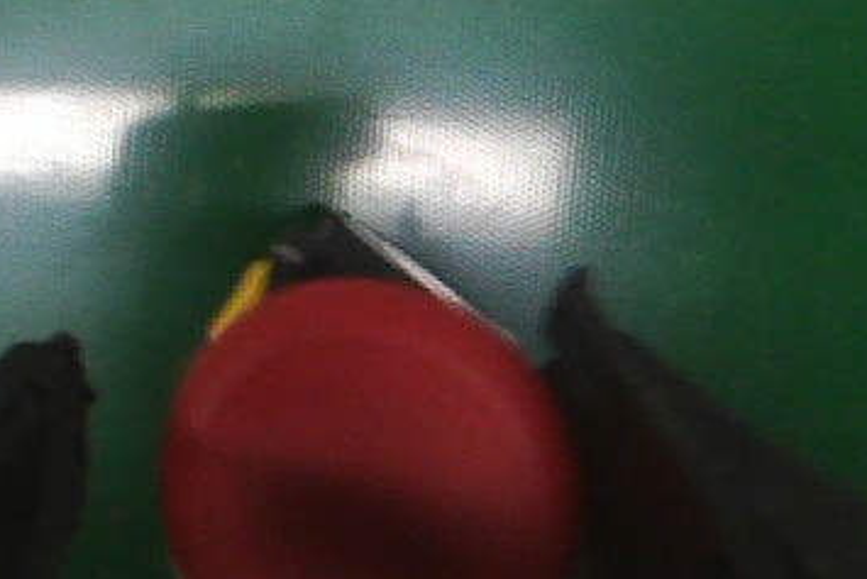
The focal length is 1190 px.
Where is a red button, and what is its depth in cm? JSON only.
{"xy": [372, 521], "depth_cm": 10.8}
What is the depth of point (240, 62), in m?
0.184
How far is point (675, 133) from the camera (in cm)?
18.5
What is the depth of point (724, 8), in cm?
18.5
